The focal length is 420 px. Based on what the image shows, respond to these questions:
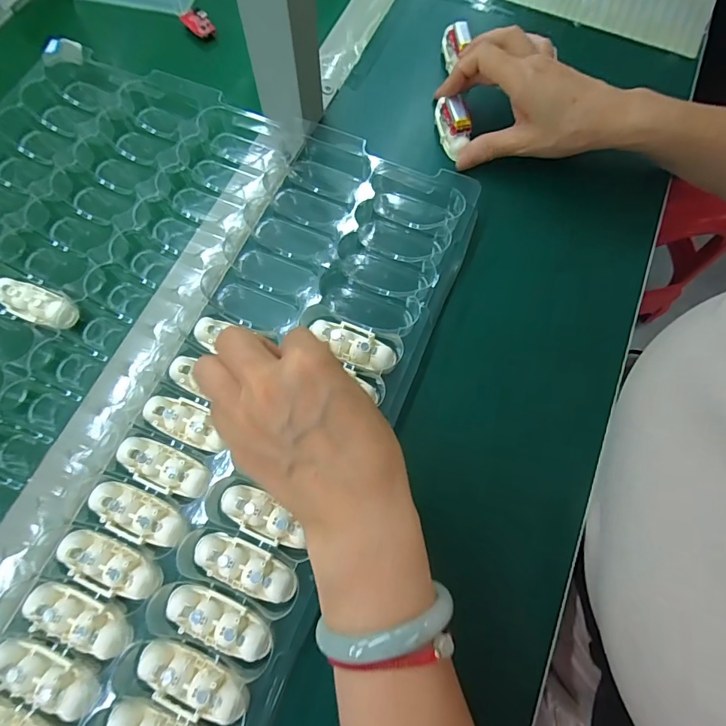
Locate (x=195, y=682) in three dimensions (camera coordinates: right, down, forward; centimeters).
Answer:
(-9.1, 17.3, 23.0)

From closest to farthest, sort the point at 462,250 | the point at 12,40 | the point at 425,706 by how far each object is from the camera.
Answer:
the point at 425,706, the point at 462,250, the point at 12,40

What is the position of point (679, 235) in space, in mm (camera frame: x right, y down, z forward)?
(609, -245, 818)

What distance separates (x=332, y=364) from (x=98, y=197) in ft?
0.990

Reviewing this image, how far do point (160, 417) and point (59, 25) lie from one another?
0.484 m

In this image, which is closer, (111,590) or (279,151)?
(111,590)

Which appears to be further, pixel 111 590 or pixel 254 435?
pixel 111 590

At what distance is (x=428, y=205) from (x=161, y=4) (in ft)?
1.155

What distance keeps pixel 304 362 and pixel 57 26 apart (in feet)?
1.794

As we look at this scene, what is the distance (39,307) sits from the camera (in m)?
0.303

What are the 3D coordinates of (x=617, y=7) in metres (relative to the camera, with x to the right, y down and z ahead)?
(0.254, -0.355, 0.423)

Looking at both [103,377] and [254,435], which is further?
[103,377]

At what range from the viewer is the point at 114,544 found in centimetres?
25.9

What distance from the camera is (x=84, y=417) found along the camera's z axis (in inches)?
11.41

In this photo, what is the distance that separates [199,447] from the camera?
0.918 feet

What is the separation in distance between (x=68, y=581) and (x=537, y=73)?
45.4cm

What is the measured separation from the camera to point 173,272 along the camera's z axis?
0.325 meters

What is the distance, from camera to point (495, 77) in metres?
0.321

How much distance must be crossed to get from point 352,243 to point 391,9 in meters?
0.282

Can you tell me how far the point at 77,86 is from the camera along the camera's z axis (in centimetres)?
38.2

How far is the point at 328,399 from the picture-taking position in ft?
0.613

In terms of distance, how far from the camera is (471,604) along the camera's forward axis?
0.850 ft

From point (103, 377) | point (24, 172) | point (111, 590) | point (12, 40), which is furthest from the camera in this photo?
point (12, 40)
